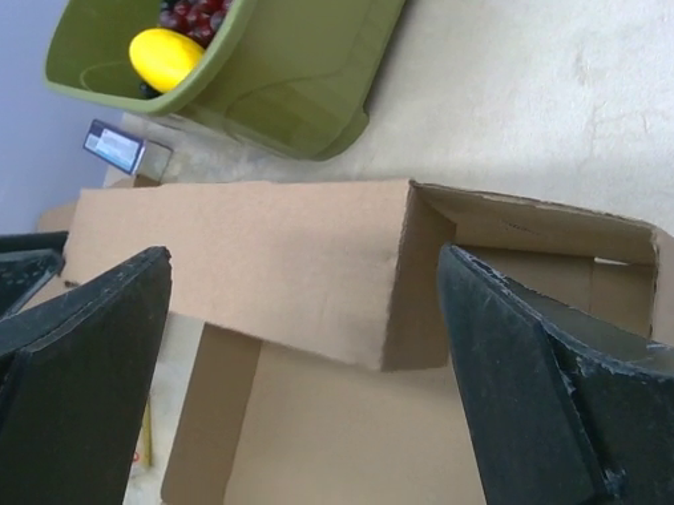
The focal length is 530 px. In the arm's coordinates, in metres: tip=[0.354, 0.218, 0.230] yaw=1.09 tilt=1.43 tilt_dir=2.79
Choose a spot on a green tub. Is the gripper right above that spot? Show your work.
Green tub: at (282, 80)
Spot straight below the gripper: (381, 289)
Error right in the image ≈ -0.108 m
Error up in the image ≈ 0.190 m
Image right, in the arm's axes = (cos(yaw), sin(yaw)) = (cos(1.09), sin(1.09)) = (0.462, 0.887)
Image up, in the arm's axes = (-sin(yaw), cos(yaw)) = (-0.887, 0.462)
Move = error right × image right + error up × image up = -0.108 × (0.462, 0.887) + 0.190 × (-0.887, 0.462) = (-0.218, -0.008) m
Target = tip + move = (0.354, 0.218) + (-0.218, -0.008) = (0.136, 0.210) m
Length of the move = √((-0.218)² + (-0.008)²) = 0.218 m
Lined up (within 0.02 m)? 0.218 ≥ 0.02, so no
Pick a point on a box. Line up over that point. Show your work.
Box: at (319, 269)
Spot straight below the gripper: (381, 289)
Error right in the image ≈ -0.025 m
Error up in the image ≈ 0.013 m
Image right, in the arm's axes = (cos(yaw), sin(yaw)) = (cos(1.09), sin(1.09)) = (0.462, 0.887)
Image up, in the arm's axes = (-sin(yaw), cos(yaw)) = (-0.887, 0.462)
Move = error right × image right + error up × image up = -0.025 × (0.462, 0.887) + 0.013 × (-0.887, 0.462) = (-0.023, -0.016) m
Target = tip + move = (0.354, 0.218) + (-0.023, -0.016) = (0.331, 0.202) m
Length of the move = √((-0.023)² + (-0.016)²) = 0.028 m
Lined up to begin with (within 0.02 m)? 0.028 ≥ 0.02, so no
